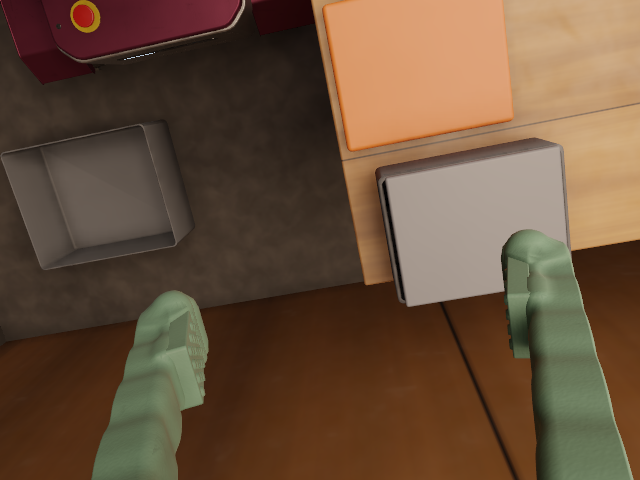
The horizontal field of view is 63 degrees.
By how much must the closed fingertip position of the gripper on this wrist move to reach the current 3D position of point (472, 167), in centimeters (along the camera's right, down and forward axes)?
(9.6, -6.8, 19.1)

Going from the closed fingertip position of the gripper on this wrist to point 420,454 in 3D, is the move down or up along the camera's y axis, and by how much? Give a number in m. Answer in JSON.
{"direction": "down", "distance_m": 0.240}

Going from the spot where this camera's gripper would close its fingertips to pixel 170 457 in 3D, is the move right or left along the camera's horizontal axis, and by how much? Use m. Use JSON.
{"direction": "left", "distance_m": 0.040}

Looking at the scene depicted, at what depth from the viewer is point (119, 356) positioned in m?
1.086

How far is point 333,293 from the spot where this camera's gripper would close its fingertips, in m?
1.016

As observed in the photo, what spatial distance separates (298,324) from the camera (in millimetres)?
1061

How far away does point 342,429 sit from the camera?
27.90 inches

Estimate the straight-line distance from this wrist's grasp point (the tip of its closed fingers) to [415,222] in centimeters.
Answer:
21.4

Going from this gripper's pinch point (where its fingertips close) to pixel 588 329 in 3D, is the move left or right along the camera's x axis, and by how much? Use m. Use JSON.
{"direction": "right", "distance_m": 0.046}

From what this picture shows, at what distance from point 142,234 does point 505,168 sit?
1.005 m

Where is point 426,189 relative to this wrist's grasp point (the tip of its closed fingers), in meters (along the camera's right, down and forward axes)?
(0.065, -0.053, 0.197)

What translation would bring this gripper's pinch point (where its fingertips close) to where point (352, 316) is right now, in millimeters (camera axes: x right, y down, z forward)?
(55, 134, 873)

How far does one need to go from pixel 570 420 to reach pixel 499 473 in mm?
567

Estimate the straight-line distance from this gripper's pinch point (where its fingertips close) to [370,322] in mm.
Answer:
848

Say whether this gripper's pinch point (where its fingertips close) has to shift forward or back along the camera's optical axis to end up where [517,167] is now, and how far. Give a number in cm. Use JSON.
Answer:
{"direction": "forward", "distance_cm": 18.9}

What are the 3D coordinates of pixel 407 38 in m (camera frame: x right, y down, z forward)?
(0.065, -0.149, 0.388)

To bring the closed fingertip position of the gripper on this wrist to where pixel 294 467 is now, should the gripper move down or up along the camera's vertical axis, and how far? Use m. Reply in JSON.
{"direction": "down", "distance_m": 0.266}

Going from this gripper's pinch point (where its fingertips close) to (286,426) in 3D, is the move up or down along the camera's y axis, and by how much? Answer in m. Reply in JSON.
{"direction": "down", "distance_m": 0.245}

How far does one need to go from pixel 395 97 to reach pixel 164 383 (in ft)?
1.063

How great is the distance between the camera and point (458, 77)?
0.394 meters
